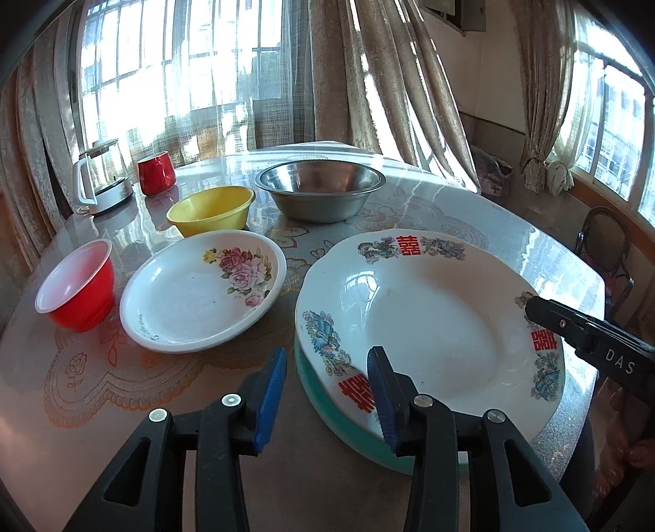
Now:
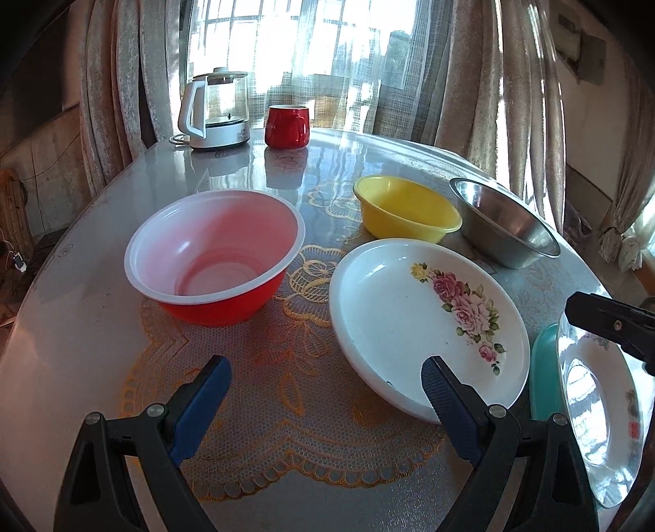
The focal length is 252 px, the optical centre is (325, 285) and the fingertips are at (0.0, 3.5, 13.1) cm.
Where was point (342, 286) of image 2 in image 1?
[131, 288]
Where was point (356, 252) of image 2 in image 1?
[151, 259]
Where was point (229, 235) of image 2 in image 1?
[92, 274]
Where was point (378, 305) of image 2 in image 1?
[167, 290]
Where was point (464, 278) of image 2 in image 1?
[247, 247]
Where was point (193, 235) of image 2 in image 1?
[73, 280]
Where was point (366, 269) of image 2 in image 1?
[158, 269]
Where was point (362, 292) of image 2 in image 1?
[155, 286]
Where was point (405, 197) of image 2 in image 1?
[222, 200]
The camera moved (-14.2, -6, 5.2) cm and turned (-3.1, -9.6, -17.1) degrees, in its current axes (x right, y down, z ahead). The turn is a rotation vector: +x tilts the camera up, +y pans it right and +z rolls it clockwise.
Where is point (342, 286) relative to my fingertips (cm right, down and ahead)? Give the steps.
Same point in image 1: (131, 288)
Lens distortion: too large to triangulate
Estimated depth ≈ 15.2 cm
Right of the camera = (x - centre x) * depth / focal length = (342 - 325) * 15.2 / 252 = 1.0 cm
Down from the camera = (y - centre y) * depth / focal length = (286 - 285) * 15.2 / 252 = 0.1 cm
From the fingertips = (right, down, depth) - fingertips = (1.0, 0.1, 15.2) - (0.0, 3.5, 13.1) = (1.0, -3.4, 2.1) cm
Between the fingers? no
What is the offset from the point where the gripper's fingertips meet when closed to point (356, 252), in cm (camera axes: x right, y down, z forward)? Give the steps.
Same point in image 1: (151, 259)
Lens distortion: too large to triangulate
Estimated depth ≈ 17.6 cm
Right of the camera = (x - centre x) * depth / focal length = (356 - 325) * 17.6 / 252 = 2.2 cm
Down from the camera = (y - centre y) * depth / focal length = (252 - 285) * 17.6 / 252 = -2.3 cm
From the fingertips = (right, down, depth) - fingertips = (2.2, -2.3, 17.6) - (0.0, 3.5, 13.1) = (2.2, -5.8, 4.5) cm
Between the fingers? no
